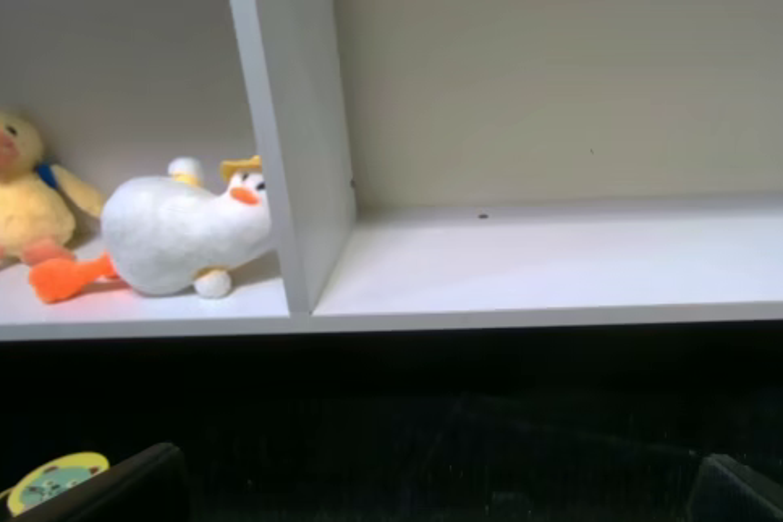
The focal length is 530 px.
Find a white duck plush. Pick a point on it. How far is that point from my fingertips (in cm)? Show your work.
Where the fingertips would meet: pixel (442, 458), depth ≈ 9.9 cm
White duck plush: pixel (181, 233), depth ≈ 32.3 cm
Forward = object depth − fingertip depth = 32.3 − 9.9 = 22.4 cm
Right of the fingertips ≈ -15.9 cm
Down from the fingertips ≈ -6.9 cm
Straight-line distance = √(forward² + right² + down²) = √(22.4² + (-15.9)² + (-6.9)²) = 28.3 cm
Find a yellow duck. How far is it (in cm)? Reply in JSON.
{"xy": [20, 217], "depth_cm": 38.4}
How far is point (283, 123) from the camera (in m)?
0.290
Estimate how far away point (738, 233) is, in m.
0.385
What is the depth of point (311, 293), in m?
0.321
